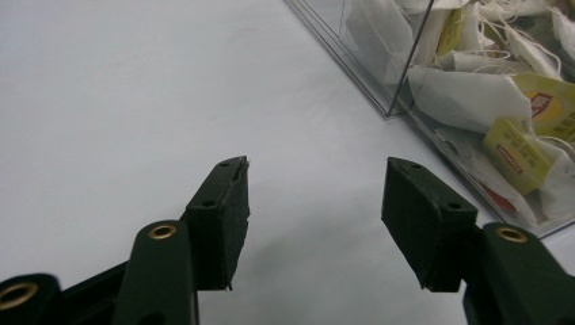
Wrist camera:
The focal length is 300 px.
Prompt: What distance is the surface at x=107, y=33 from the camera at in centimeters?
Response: Approx. 22.2 cm.

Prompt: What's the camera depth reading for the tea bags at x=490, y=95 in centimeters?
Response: Approx. 11.4 cm.

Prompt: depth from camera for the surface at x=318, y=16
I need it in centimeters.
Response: Approx. 24.4 cm.

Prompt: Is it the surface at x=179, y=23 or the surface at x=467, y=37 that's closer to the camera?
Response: The surface at x=467, y=37.

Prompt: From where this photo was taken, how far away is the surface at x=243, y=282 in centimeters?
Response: Approx. 11.3 cm.

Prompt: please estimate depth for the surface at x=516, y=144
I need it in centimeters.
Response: Approx. 11.2 cm.

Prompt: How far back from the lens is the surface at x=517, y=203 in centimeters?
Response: Approx. 12.0 cm.

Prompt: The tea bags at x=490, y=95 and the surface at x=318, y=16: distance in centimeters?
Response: Approx. 17.0 cm.

